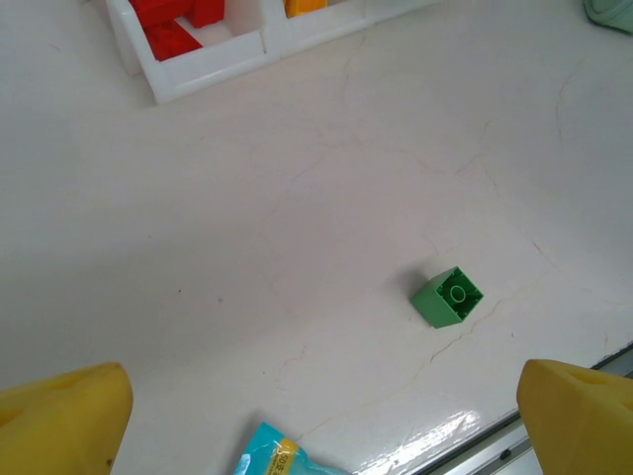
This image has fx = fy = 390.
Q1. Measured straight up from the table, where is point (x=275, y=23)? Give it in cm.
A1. 5.6cm

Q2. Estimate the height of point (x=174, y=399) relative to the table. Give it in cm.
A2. 0.0cm

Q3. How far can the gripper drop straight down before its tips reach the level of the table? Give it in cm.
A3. 19.8cm

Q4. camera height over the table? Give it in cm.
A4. 29.4cm

